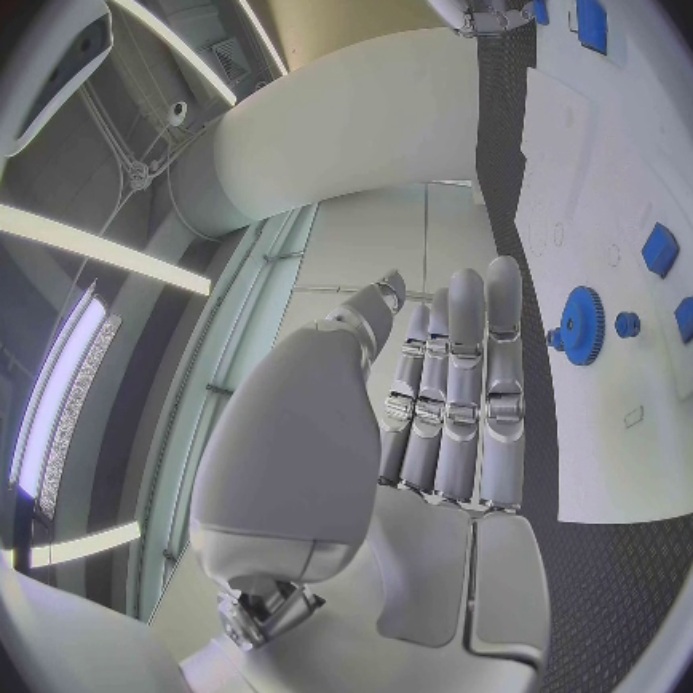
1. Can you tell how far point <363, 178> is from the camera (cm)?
122.9
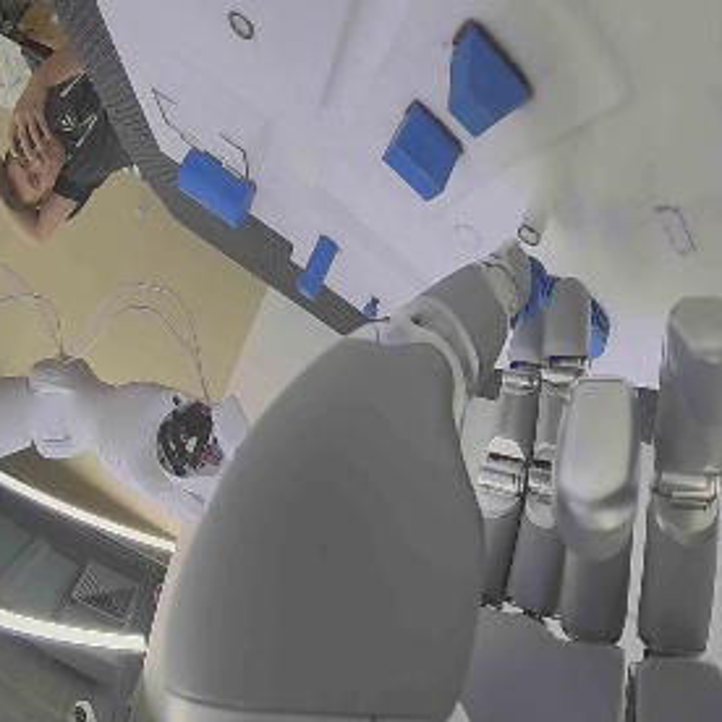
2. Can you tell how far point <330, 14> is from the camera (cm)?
9.7
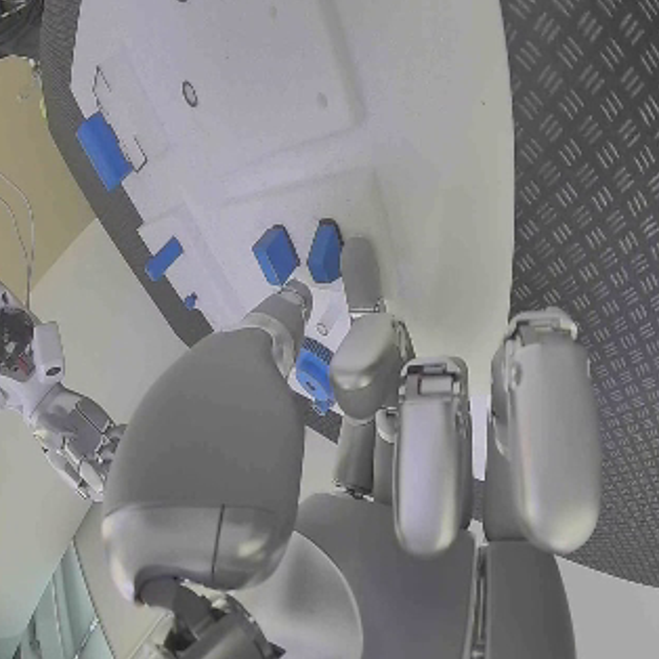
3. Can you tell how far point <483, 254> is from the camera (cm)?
9.9
